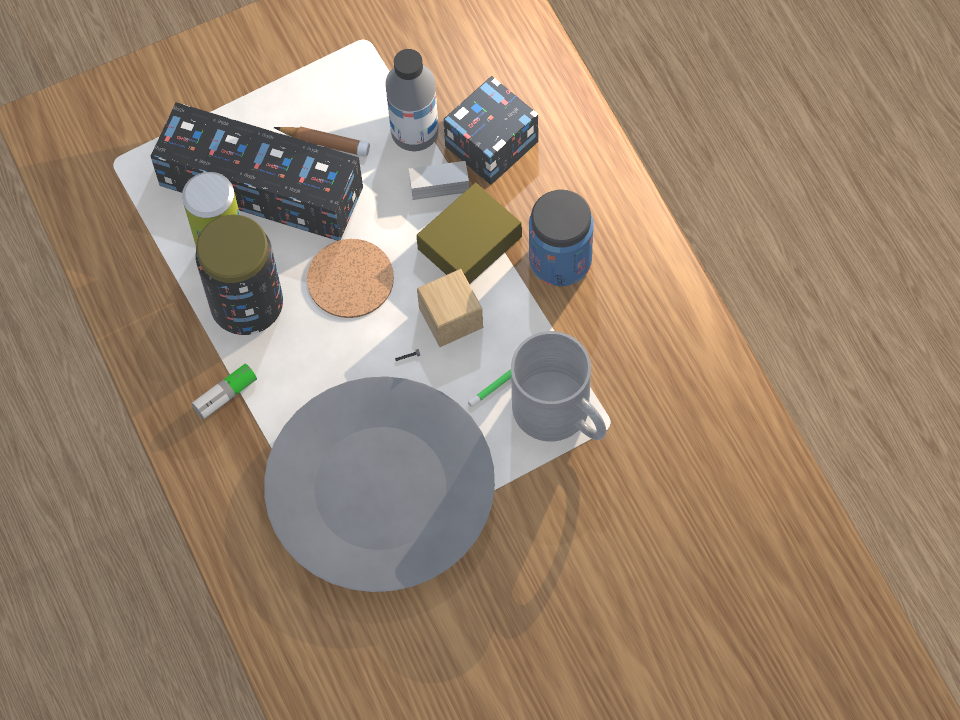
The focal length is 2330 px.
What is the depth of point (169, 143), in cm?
247.1
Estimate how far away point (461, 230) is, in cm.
245.6
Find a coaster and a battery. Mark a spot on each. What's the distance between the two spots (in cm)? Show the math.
Coaster: pixel (350, 278), depth: about 247.0 cm
Battery: pixel (224, 391), depth: about 240.2 cm
Difference across the image: about 17.4 cm
Depth difference = 247.0 - 240.2 = 6.8 cm
Straight-line distance = sqrt(difference across the image^2 + depth difference^2) = sqrt(17.4^2 + 6.8^2) = 18.7 cm
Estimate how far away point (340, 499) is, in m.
2.366
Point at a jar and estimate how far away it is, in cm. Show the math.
Pixel: (239, 274)
Edges: (203, 285), (275, 263)
Apparent size = sqrt((275 - 203)^2 + (285 - 263)^2) = 75 px
Physical size: about 7.6 cm
Distance from the camera = focal length * physical size / apparent size = 2330 * 7.6 / 75 = 236.1 cm
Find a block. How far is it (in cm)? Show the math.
Pixel: (450, 308)
Edges: (437, 279), (463, 336)
Apparent size = sqrt((463 - 437)^2 + (336 - 279)^2) = 63 px
Physical size: about 6.5 cm
Distance from the camera = focal length * physical size / apparent size = 2330 * 6.5 / 63 = 240.4 cm
